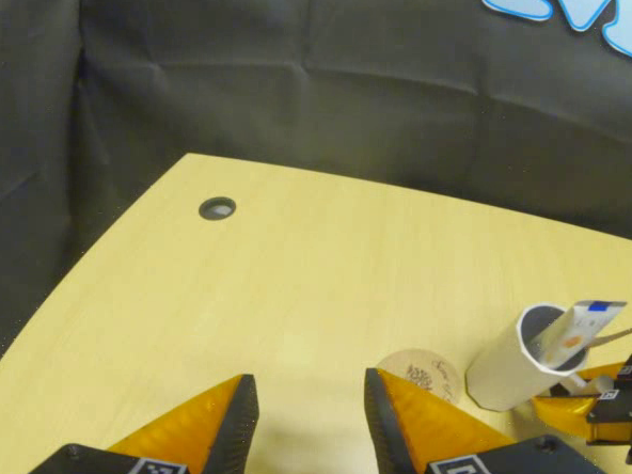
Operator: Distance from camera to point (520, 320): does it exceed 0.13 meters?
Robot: Yes.
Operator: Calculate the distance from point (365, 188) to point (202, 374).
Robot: 0.444 meters.
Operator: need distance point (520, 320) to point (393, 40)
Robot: 0.538 meters.
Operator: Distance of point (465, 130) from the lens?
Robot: 0.576 meters.
